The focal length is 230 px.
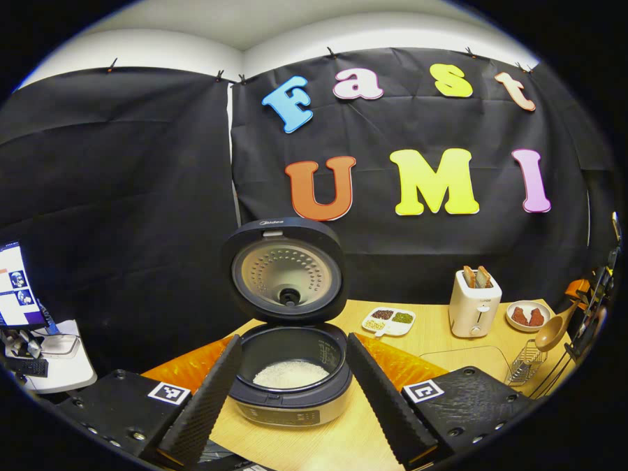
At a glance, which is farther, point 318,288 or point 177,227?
point 177,227

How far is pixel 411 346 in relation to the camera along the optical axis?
0.460 meters

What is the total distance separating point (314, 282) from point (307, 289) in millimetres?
23

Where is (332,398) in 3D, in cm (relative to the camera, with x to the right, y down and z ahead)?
(2.9, 23.1, 20.7)

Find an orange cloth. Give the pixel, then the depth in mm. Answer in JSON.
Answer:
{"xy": [189, 361], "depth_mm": 89}

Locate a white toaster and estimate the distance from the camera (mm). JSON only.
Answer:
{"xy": [473, 302], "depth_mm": 413}

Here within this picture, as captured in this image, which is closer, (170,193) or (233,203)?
(170,193)

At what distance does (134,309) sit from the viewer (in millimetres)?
640

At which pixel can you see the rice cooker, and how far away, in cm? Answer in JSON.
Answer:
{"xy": [290, 379], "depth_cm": 34.6}

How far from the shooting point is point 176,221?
80.5 centimetres

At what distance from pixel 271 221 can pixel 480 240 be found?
76.0cm

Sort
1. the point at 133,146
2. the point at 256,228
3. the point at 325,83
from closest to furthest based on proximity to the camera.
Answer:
the point at 256,228, the point at 133,146, the point at 325,83

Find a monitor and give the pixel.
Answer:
(1, 286)

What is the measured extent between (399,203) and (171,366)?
0.824 metres

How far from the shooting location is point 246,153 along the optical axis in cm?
99.2

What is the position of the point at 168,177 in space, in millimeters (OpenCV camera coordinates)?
(-606, -284, 766)

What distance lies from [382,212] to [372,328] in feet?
1.526

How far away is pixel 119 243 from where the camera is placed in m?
0.609

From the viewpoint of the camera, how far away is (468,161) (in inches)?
25.39

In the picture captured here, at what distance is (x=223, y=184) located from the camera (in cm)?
98.5

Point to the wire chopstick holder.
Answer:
(523,365)

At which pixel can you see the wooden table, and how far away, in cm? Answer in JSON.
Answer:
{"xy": [434, 337], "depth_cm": 47.2}

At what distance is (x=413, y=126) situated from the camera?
720 mm
